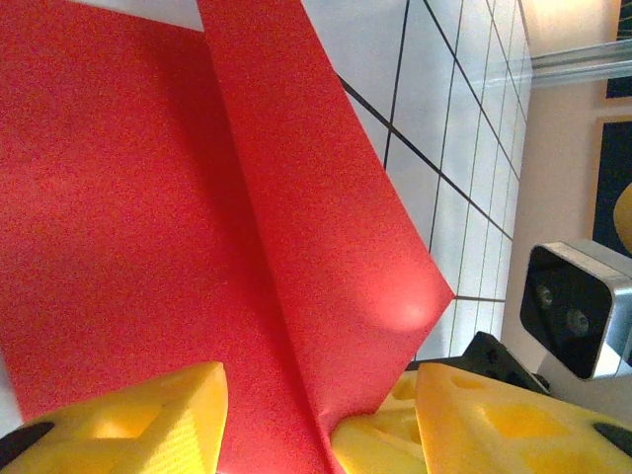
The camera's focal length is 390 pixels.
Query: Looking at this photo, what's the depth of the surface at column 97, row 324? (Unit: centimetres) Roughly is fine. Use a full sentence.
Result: From the viewpoint of this photo, the surface at column 97, row 324 is 11cm away.
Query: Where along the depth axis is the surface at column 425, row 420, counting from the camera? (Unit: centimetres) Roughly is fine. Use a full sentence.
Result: The distance from the camera to the surface at column 425, row 420 is 9cm.
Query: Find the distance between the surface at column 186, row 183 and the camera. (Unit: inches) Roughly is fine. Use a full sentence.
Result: The depth of the surface at column 186, row 183 is 5in.
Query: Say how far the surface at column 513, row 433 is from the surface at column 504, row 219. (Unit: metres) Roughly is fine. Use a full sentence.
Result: The estimated distance from the surface at column 504, row 219 to the surface at column 513, row 433 is 0.55m.
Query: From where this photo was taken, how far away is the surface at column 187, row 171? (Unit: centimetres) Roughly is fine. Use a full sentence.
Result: The depth of the surface at column 187, row 171 is 12cm.
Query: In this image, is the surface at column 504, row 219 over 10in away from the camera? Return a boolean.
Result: true
